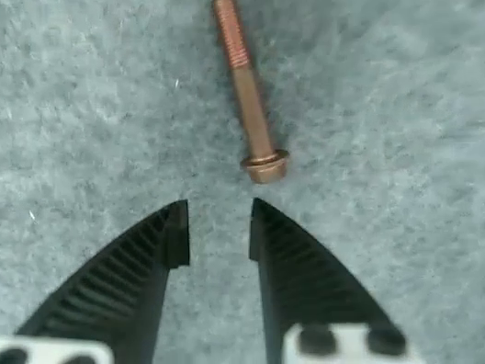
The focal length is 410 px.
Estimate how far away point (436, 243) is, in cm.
20.0
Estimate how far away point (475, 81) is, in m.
0.182
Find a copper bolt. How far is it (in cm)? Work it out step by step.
Position in the image: (265, 162)
Edge pixels: (213, 10), (272, 181)
Apparent size = sqrt((272 - 213)**2 + (181 - 10)**2) = 181 px
True size ~ 7.2 cm
Depth = focal length * true size / apparent size = 410 * 7.2 / 181 = 16.3 cm
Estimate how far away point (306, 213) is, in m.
0.189
